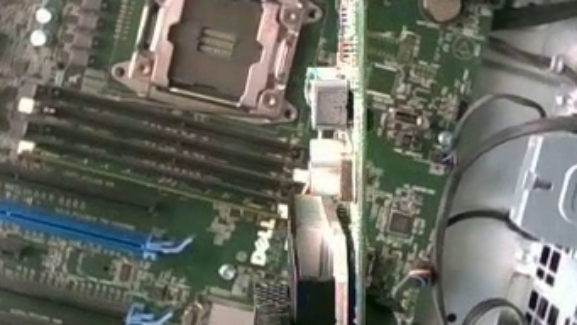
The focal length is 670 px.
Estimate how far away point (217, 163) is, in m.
0.361
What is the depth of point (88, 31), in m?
0.358
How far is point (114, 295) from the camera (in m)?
0.366
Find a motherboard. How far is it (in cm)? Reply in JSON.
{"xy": [131, 53], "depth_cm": 36.2}
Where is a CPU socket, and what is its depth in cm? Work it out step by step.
Position in the image: (217, 39)
Edge pixels: (142, 25), (291, 61)
Size in the image = √((291 − 142)² + (61 − 25)²) = 153 px
Physical size ≈ 8.3 cm
Distance = focal length × physical size ÷ size in the image = 670 × 8.3 ÷ 153 = 36.3 cm
